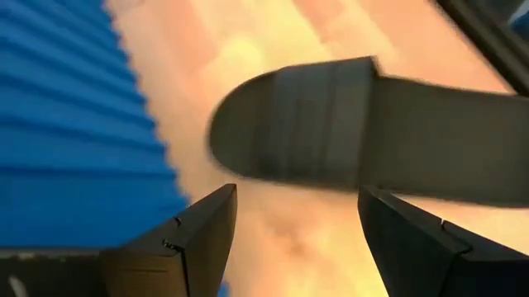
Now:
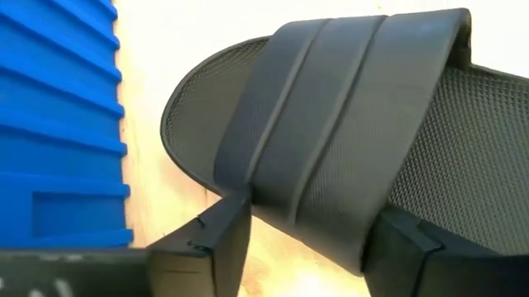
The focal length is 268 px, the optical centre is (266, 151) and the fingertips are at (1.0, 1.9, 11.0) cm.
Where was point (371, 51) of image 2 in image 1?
[333, 84]
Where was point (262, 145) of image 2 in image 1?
[290, 146]
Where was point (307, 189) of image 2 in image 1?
[319, 162]
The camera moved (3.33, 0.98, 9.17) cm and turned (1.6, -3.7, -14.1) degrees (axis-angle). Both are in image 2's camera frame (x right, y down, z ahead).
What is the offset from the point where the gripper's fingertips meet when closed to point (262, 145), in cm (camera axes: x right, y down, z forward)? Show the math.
Match in image 1: (290, 146)
Lens distortion: small
Without the rotation = (290, 146) rotated by (-1.6, 3.7, 14.1) degrees = (307, 162)
Parallax in x = 307 − 262 = 45 px
Pixels from centre = 307 − 266 = 41 px
Depth = (focal length × move right − pixels from centre × move ahead) / parallax = (268 × 3.33 − 41 × 9.17) / 45 = (892.44 − 375.97) / 45 = 516.47 / 45 = 11.5 cm
Right of the camera = (x − centre x) × depth / focal length = (262 − 266) × 11.5 / 268 = -0.2 cm
Down from the camera = (y − centre y) × depth / focal length = (145 − 151) × 11.5 / 268 = -0.3 cm
Offset = (right, down, depth) − fingertips = (-0.2, -0.3, 11.5) − (1.0, 1.9, 11.0) = (-1.2, -2.2, 0.5) cm
Would the fingertips close on that exact spot? no
